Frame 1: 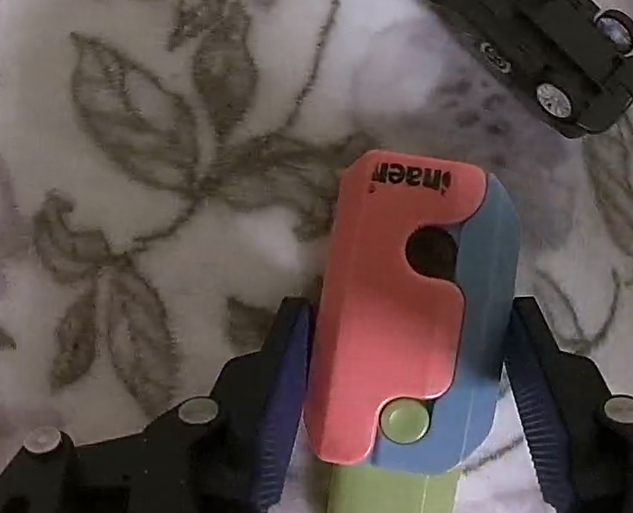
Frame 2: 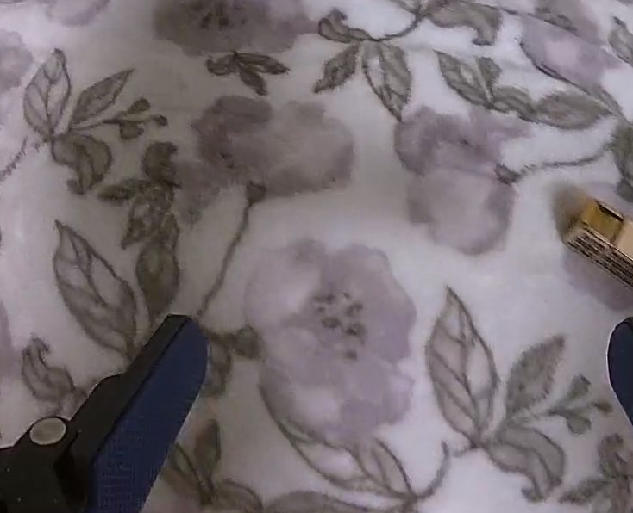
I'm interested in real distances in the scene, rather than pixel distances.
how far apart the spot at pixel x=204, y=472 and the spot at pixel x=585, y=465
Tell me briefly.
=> roughly 14.0cm
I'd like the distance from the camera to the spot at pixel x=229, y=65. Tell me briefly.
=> Estimated at 22.5cm.
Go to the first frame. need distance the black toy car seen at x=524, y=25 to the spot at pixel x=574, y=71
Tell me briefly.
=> Somewhere around 1.7cm.
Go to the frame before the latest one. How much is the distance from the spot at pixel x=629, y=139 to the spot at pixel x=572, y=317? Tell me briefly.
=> ~5.7cm
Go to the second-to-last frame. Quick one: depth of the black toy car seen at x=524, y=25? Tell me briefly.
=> Looks like 11.3cm.
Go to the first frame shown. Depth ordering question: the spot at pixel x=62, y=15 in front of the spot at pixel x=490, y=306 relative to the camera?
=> no
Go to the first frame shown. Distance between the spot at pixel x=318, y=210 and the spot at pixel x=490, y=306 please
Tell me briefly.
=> About 4.9cm apart.
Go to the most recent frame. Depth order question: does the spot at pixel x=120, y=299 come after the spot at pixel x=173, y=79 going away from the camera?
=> no
